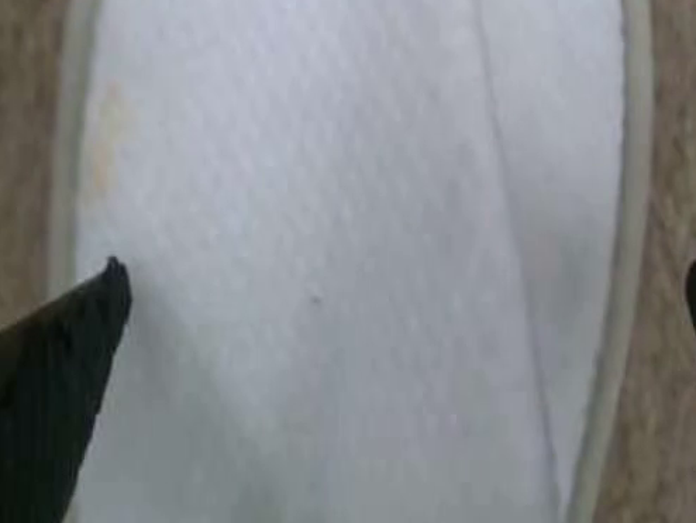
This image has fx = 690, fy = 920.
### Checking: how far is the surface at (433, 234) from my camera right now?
~5.2 inches

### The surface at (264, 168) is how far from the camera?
~5.4 inches

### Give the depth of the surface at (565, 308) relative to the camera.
~5.8 inches

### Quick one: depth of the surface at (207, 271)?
~5.4 inches

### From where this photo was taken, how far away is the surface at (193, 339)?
~5.4 inches

